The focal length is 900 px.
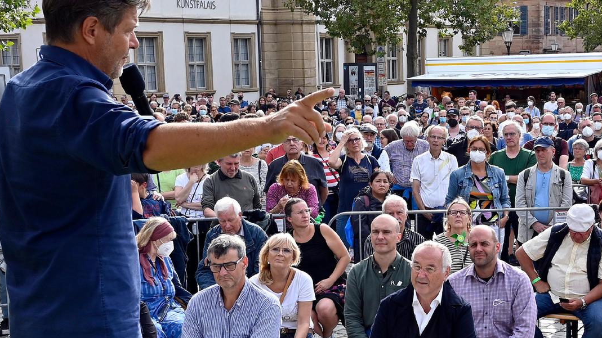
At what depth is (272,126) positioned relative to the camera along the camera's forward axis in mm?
1843

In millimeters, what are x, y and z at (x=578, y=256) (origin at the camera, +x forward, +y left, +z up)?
(7691, -2361, -744)

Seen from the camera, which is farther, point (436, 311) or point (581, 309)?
point (581, 309)

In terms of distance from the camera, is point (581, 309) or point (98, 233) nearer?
point (98, 233)

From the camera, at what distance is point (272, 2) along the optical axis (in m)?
37.0

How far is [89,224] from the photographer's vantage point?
2013 mm

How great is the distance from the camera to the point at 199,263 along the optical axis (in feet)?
26.3

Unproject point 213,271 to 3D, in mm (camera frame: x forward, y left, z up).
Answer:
(6193, 597, -701)

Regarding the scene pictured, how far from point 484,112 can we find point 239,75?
1970cm

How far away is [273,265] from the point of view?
23.5 ft

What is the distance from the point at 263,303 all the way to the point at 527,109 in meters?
16.4

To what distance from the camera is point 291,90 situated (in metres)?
37.6

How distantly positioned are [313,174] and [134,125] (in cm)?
875

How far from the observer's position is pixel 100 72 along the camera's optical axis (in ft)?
6.84

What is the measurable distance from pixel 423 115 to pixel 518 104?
18.1 meters

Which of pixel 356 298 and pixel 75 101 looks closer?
pixel 75 101

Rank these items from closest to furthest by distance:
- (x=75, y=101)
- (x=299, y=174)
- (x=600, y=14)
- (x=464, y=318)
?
1. (x=75, y=101)
2. (x=464, y=318)
3. (x=299, y=174)
4. (x=600, y=14)

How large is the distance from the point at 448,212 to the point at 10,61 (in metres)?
26.0

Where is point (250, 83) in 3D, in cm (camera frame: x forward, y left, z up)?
(3710, 208, 351)

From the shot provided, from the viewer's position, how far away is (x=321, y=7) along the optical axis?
3295 cm

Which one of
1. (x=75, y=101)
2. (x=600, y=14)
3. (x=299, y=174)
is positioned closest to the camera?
(x=75, y=101)

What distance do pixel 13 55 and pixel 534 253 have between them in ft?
87.4

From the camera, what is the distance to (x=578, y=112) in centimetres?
2086
